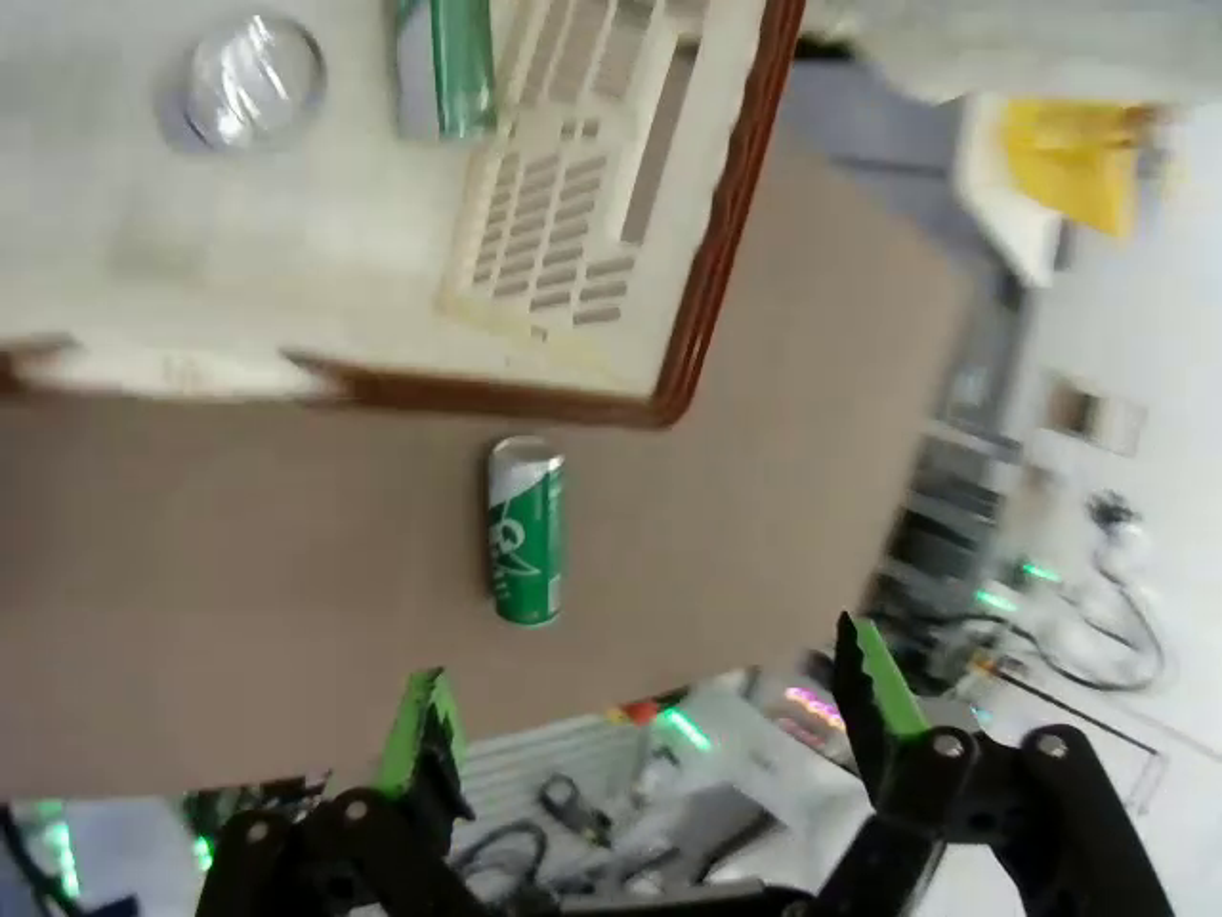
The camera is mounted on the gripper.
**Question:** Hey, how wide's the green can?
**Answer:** roughly 2.1 in

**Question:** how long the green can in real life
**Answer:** roughly 5.5 in

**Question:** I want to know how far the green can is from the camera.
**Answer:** roughly 18.3 in

